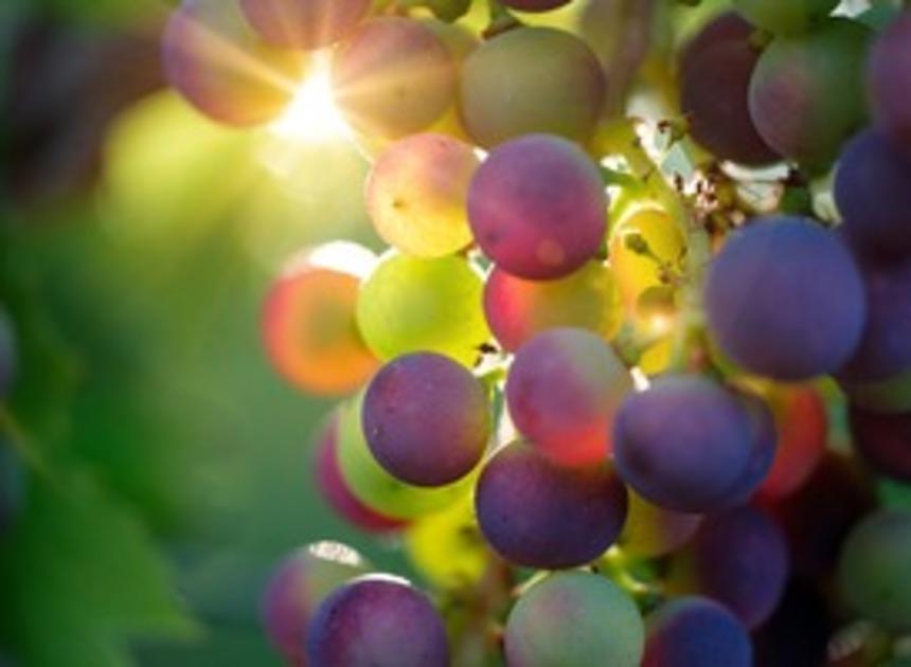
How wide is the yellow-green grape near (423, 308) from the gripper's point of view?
Best guess: 0.5 inches.
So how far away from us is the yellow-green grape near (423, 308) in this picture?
Close to 12.1 inches.
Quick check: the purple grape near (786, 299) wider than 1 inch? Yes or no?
No
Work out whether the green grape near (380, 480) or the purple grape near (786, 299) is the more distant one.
The green grape is the more distant one.
